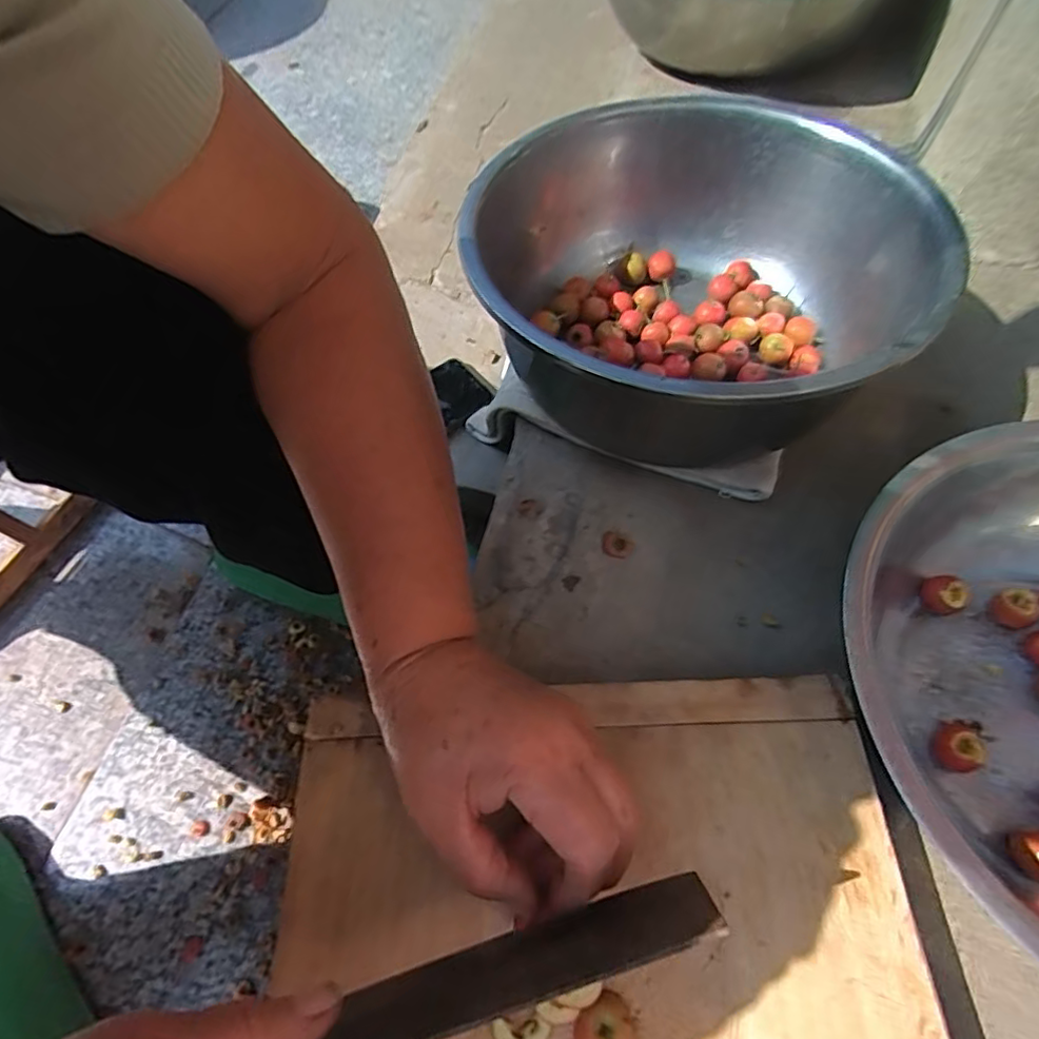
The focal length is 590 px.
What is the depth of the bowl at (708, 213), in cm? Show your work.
Endpoints: (462, 267), (970, 267)
Actual size ≈ 35.4 cm
Size in pixels = 970 − 462 = 508 px
Distance = focal length × actual size / size in pixels = 590 × 35.4 / 508 = 41.1 cm
